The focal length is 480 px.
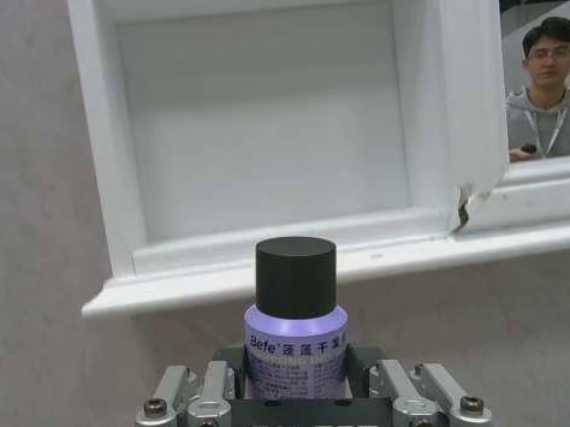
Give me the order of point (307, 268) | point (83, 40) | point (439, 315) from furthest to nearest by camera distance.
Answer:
point (439, 315) → point (83, 40) → point (307, 268)

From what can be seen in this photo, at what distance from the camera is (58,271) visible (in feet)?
1.496

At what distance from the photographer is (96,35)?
365 mm

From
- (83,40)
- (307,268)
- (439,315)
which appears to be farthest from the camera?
(439,315)

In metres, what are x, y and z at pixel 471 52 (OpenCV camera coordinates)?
(0.144, -0.124, 0.376)

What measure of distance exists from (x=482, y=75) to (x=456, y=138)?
0.174ft

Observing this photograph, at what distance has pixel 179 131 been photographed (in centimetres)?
46.0

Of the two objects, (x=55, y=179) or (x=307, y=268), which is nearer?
(x=307, y=268)

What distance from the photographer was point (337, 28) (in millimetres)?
472

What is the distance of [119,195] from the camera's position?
36.7 centimetres

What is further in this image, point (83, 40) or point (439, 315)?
point (439, 315)

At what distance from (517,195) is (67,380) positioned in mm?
455

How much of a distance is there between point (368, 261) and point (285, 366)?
0.191m

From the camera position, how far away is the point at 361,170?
482 mm

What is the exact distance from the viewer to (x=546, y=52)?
44.7 centimetres

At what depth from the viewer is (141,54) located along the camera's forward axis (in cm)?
45.2

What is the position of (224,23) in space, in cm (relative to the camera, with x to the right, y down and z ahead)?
(-5.8, -18.0, 46.0)

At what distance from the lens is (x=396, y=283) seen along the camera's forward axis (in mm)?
496

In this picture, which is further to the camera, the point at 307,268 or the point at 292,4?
the point at 292,4

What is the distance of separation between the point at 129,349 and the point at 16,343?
11.2 centimetres

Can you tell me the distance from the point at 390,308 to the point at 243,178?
20.5 centimetres

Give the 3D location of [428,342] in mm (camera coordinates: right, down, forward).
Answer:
(156, 140, 504)
